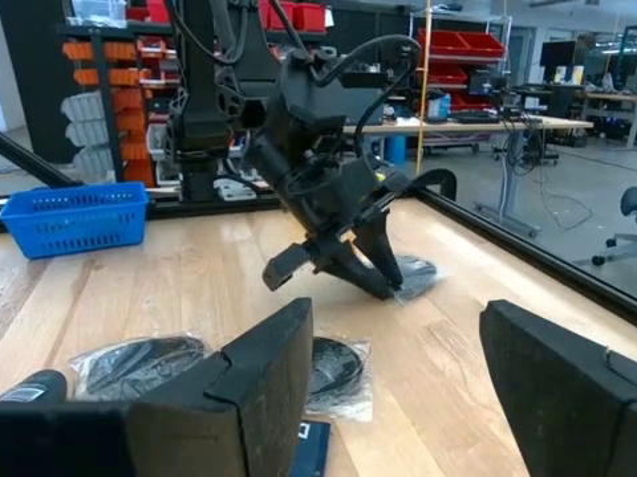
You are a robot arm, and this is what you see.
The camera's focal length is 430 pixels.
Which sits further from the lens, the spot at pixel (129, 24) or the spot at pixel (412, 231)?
spot at pixel (129, 24)
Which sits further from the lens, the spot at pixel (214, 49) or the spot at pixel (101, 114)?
spot at pixel (101, 114)
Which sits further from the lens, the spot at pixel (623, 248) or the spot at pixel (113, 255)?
spot at pixel (623, 248)
